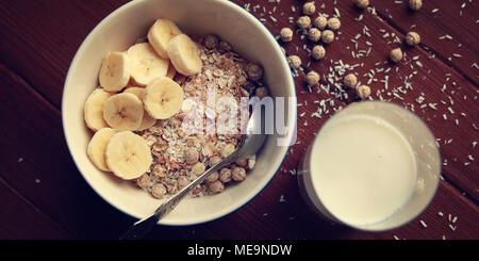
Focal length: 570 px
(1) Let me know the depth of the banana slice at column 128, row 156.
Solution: 34.2 cm from the camera.
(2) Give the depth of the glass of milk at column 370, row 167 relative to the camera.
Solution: Somewhere near 35.3 cm.
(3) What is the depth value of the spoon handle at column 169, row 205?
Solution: The spoon handle at column 169, row 205 sits about 33.7 cm away.
